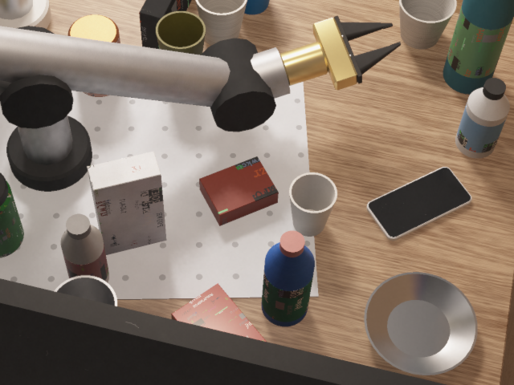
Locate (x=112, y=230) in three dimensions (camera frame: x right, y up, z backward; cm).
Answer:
(-19.3, -5.1, -139.1)

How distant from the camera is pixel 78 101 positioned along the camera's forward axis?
1.58 meters

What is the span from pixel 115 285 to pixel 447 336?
451 mm

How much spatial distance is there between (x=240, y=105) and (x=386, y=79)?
0.29 meters

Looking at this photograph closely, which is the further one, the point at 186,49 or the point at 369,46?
the point at 369,46

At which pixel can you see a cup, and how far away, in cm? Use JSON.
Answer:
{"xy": [312, 199], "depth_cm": 146.9}

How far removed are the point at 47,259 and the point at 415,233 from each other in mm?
515

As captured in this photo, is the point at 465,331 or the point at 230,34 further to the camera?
the point at 230,34

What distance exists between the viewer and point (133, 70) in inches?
53.94

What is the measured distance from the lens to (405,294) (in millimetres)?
1416

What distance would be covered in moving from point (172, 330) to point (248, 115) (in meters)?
0.71

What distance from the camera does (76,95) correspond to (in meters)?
1.59

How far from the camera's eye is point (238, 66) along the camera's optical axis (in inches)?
57.24

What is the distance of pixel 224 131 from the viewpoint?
155.9 centimetres

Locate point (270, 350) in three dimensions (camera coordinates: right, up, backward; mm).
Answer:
(10, -121, -795)

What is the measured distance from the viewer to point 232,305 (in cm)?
133.7

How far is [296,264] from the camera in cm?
127.5

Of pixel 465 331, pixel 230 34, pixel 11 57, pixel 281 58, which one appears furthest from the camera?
pixel 230 34
